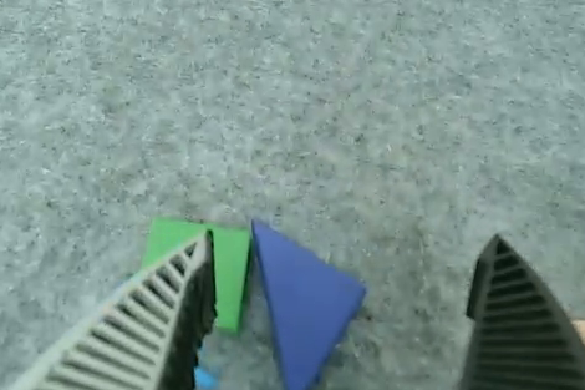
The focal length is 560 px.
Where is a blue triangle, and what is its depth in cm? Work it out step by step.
Location: (313, 298)
Edge pixels: (270, 318), (362, 298)
Apparent size = sqrt((362 - 270)^2 + (318 - 298)^2) = 94 px
True size: about 3.3 cm
Distance from the camera = focal length * true size / apparent size = 560 * 3.3 / 94 = 19.7 cm
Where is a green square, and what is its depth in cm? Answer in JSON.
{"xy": [168, 233], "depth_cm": 19.3}
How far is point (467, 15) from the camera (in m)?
0.304
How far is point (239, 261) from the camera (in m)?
0.192
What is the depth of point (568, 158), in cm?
26.2
